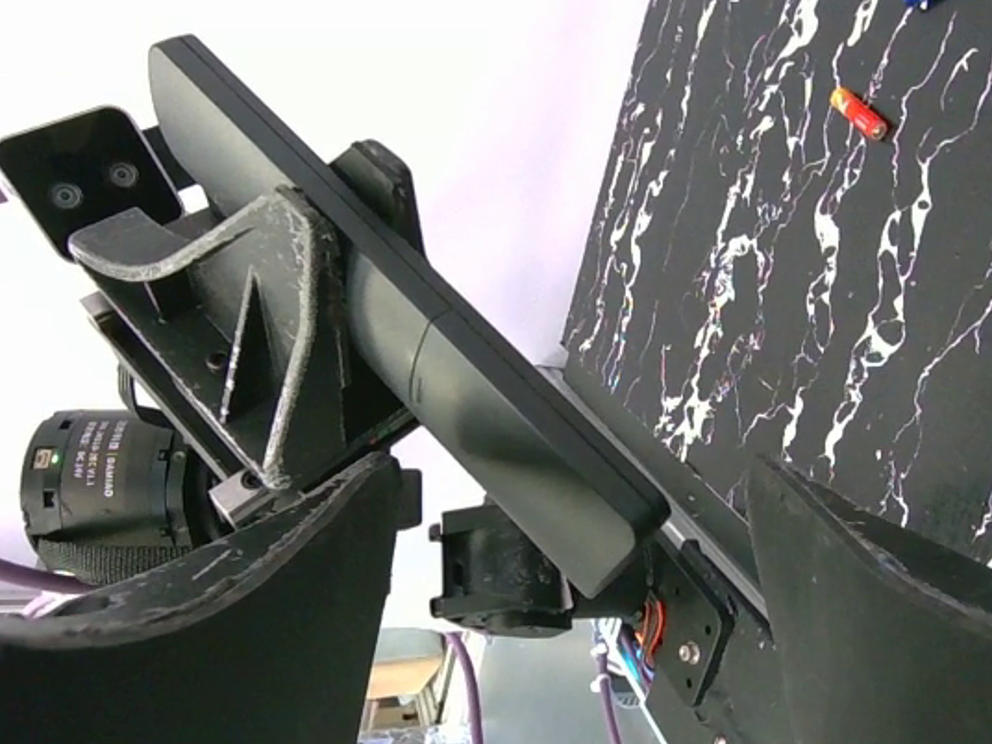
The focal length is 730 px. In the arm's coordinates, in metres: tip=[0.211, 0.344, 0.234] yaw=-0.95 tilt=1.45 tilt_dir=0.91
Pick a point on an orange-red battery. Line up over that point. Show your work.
Orange-red battery: at (846, 102)
Going straight down, the gripper lands at: (576, 474)
Gap right in the picture ≈ -0.082 m, ignoring height (the point only appears right of the landing spot because of the viewpoint)
Gap up in the picture ≈ 0.244 m
Picture right, in the arm's axes = (cos(yaw), sin(yaw)) = (cos(-0.95), sin(-0.95)) = (0.582, -0.813)
Picture up, in the arm's axes = (-sin(yaw), cos(yaw)) = (0.813, 0.582)
Move = gap right × picture right + gap up × picture up = -0.082 × (0.582, -0.813) + 0.244 × (0.813, 0.582) = (0.151, 0.209) m
New position = tip + move = (0.211, 0.344) + (0.151, 0.209) = (0.362, 0.553) m
Distance to move = √(0.151² + 0.209²) = 0.258 m
Lined up already (within 0.02 m)? 0.258 ≥ 0.02, so no
